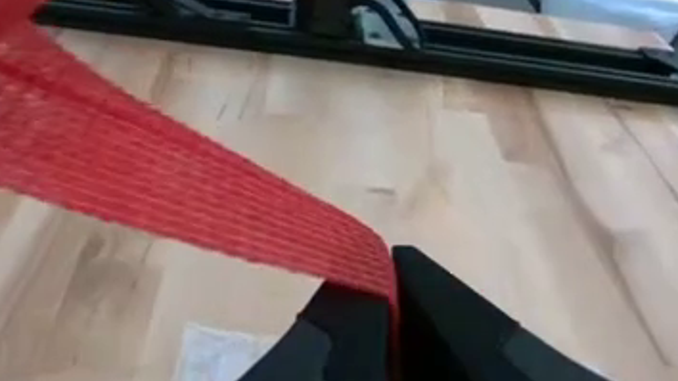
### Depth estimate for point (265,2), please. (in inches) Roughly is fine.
approximately 22in

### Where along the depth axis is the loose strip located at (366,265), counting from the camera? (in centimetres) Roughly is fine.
approximately 9cm

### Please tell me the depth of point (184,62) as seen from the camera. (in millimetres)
approximately 486mm

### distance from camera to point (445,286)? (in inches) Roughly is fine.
approximately 3in

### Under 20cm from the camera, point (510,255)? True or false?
false

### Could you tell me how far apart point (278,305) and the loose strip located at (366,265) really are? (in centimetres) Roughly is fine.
approximately 23cm

